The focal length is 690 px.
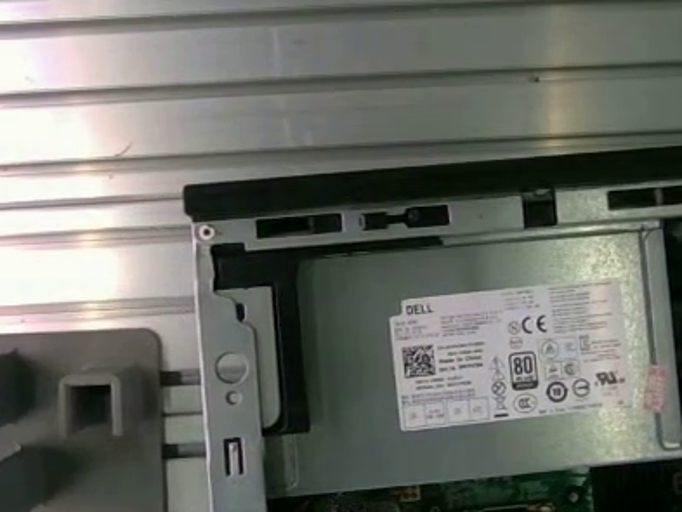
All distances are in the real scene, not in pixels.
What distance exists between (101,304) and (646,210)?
281 millimetres

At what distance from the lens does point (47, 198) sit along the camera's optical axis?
1.237 feet

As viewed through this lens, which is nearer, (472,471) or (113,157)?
(472,471)

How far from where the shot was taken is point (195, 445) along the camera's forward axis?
37.5 centimetres

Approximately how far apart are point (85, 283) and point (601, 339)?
10.70 inches

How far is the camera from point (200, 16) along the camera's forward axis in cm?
38.5

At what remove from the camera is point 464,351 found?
22.4 centimetres

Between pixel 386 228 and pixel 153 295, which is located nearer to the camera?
pixel 386 228

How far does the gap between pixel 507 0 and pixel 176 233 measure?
23.0 centimetres

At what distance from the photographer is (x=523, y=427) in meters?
0.224

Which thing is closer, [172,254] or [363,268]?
[363,268]

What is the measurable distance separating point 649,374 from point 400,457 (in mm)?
87

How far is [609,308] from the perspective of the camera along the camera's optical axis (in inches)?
8.92

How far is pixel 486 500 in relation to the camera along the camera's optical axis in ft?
1.183

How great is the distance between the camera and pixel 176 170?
14.99 inches

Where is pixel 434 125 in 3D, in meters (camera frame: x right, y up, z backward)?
(0.053, 0.073, -0.388)

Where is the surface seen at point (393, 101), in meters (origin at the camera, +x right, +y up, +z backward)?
(0.029, 0.087, -0.388)

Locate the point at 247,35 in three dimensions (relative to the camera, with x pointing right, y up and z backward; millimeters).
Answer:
(-53, 124, -386)

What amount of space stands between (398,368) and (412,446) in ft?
0.084

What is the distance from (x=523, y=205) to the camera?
217 mm

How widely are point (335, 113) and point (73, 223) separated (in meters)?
0.158
